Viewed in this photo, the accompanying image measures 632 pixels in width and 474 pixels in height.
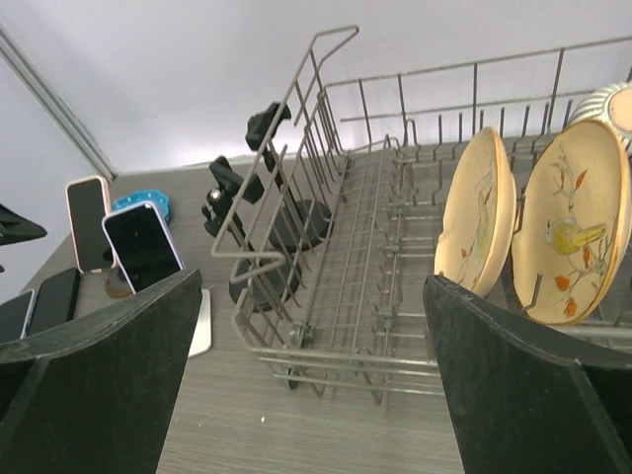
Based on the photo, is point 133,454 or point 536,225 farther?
point 536,225

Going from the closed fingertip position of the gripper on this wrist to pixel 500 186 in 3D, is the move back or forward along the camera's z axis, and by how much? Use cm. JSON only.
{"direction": "forward", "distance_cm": 15.1}

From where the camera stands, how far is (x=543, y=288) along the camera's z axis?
39.3cm

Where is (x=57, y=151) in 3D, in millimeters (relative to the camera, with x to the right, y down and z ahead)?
(-598, -196, 882)

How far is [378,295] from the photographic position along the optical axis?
1.684 feet

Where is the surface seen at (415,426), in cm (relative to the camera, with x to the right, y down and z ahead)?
(10.0, 19.5, 39.4)

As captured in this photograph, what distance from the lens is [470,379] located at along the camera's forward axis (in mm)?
104

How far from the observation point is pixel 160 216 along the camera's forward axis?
0.491 metres

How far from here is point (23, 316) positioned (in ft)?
2.174

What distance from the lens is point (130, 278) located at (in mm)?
502

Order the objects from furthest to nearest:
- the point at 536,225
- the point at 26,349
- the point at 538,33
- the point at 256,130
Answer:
the point at 538,33, the point at 256,130, the point at 536,225, the point at 26,349

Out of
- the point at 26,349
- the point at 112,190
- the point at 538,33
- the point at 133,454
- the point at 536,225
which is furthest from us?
the point at 112,190

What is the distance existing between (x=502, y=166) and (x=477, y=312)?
9.76 inches

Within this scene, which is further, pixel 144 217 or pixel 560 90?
pixel 560 90

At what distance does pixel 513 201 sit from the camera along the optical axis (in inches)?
12.57

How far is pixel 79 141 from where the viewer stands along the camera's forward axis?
91.9cm

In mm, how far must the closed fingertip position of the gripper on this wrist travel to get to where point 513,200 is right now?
243

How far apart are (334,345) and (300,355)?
179 millimetres

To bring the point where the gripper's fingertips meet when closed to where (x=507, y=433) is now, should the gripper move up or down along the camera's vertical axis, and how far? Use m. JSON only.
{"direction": "down", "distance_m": 0.025}

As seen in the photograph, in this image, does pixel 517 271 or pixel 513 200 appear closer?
pixel 513 200

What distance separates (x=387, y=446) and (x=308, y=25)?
0.623 metres

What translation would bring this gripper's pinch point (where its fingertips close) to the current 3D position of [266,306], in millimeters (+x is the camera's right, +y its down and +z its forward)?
(-69, 80, 390)

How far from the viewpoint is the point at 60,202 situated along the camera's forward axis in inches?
34.93

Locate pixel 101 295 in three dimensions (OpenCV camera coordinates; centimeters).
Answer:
(-37.3, 10.2, 66.1)

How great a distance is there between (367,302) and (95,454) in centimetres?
44.0

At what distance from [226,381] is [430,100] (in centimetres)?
56.3

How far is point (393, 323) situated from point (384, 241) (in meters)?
0.140
